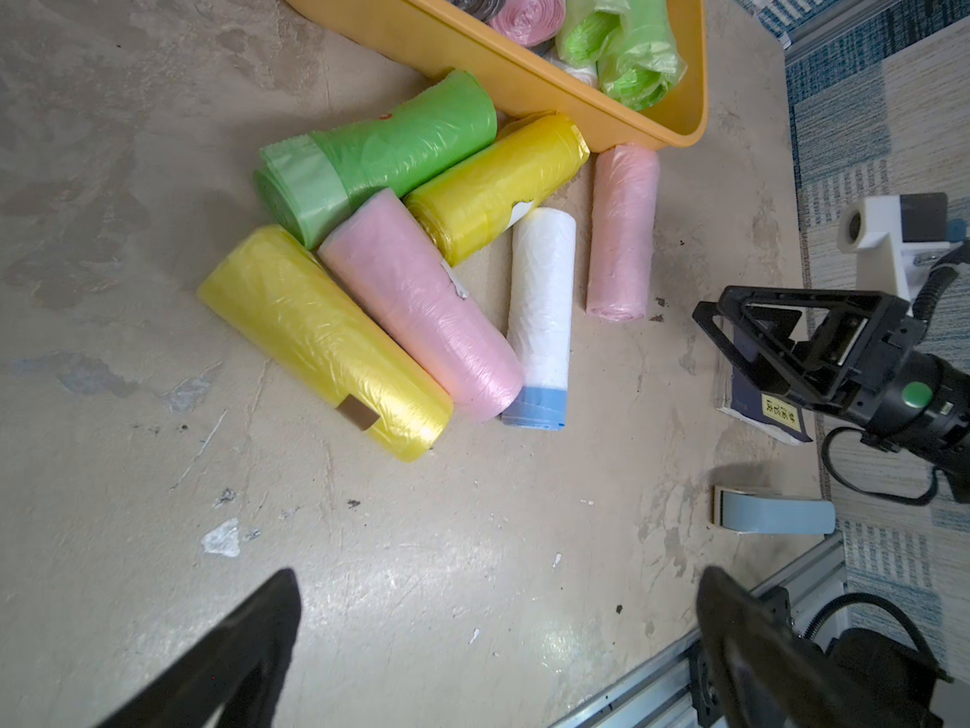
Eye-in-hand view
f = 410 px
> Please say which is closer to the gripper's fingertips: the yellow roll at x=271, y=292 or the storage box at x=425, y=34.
the yellow roll
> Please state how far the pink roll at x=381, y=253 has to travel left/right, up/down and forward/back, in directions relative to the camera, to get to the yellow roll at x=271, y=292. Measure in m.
0.042 m left, 0.022 m down and 0.024 m back
